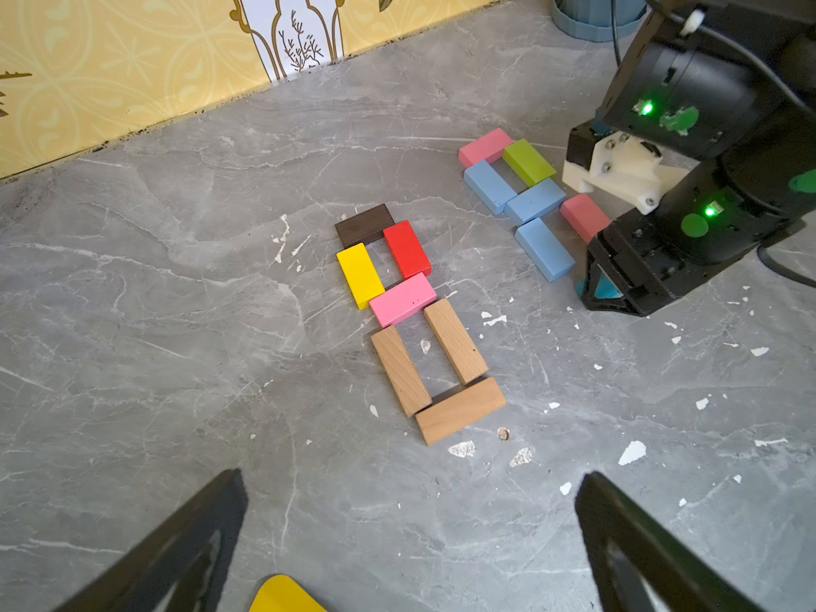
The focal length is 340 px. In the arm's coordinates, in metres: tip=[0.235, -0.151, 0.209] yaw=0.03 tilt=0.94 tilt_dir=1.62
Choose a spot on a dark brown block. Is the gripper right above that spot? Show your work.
Dark brown block: pixel (364, 225)
Going straight down, the gripper lands at: (413, 483)
Offset right in the image ~ -0.048 m
Offset up in the image ~ 0.231 m
Image right, in the arm's axes = (cos(yaw), sin(yaw)) = (cos(0.03), sin(0.03)) = (1.000, 0.030)
Image up, in the arm's axes = (-sin(yaw), cos(yaw)) = (-0.030, 1.000)
Move = offset right * image right + offset up * image up = -0.048 * (1.000, 0.030) + 0.231 * (-0.030, 1.000) = (-0.055, 0.230) m
Target = tip + move = (0.235, -0.151) + (-0.055, 0.230) = (0.180, 0.079) m
Length of the move = sqrt((-0.055)**2 + 0.230**2) = 0.236 m
Lined up (within 0.02 m)? 0.236 >= 0.02, so no
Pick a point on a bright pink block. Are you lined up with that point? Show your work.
Bright pink block: pixel (402, 300)
Going straight down, the gripper lands at: (413, 483)
Offset right in the image ~ -0.008 m
Offset up in the image ~ 0.146 m
Image right, in the arm's axes = (cos(yaw), sin(yaw)) = (cos(0.03), sin(0.03)) = (1.000, 0.030)
Image up, in the arm's axes = (-sin(yaw), cos(yaw)) = (-0.030, 1.000)
Move = offset right * image right + offset up * image up = -0.008 * (1.000, 0.030) + 0.146 * (-0.030, 1.000) = (-0.012, 0.146) m
Target = tip + move = (0.235, -0.151) + (-0.012, 0.146) = (0.223, -0.005) m
Length of the move = sqrt((-0.012)**2 + 0.146**2) = 0.146 m
Lined up (within 0.02 m)? 0.146 >= 0.02, so no
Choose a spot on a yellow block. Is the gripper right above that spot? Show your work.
Yellow block: pixel (360, 276)
Going straight down, the gripper lands at: (413, 483)
Offset right in the image ~ -0.050 m
Offset up in the image ~ 0.173 m
Image right, in the arm's axes = (cos(yaw), sin(yaw)) = (cos(0.03), sin(0.03)) = (1.000, 0.030)
Image up, in the arm's axes = (-sin(yaw), cos(yaw)) = (-0.030, 1.000)
Move = offset right * image right + offset up * image up = -0.050 * (1.000, 0.030) + 0.173 * (-0.030, 1.000) = (-0.055, 0.171) m
Target = tip + move = (0.235, -0.151) + (-0.055, 0.171) = (0.180, 0.020) m
Length of the move = sqrt((-0.055)**2 + 0.171**2) = 0.180 m
Lined up (within 0.02 m)? 0.180 >= 0.02, so no
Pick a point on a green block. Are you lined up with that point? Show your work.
Green block: pixel (528, 161)
Going straight down, the gripper lands at: (413, 483)
Offset right in the image ~ 0.134 m
Offset up in the image ~ 0.300 m
Image right, in the arm's axes = (cos(yaw), sin(yaw)) = (cos(0.03), sin(0.03)) = (1.000, 0.030)
Image up, in the arm's axes = (-sin(yaw), cos(yaw)) = (-0.030, 1.000)
Move = offset right * image right + offset up * image up = 0.134 * (1.000, 0.030) + 0.300 * (-0.030, 1.000) = (0.125, 0.304) m
Target = tip + move = (0.235, -0.151) + (0.125, 0.304) = (0.360, 0.153) m
Length of the move = sqrt(0.125**2 + 0.304**2) = 0.329 m
Lined up (within 0.02 m)? 0.329 >= 0.02, so no
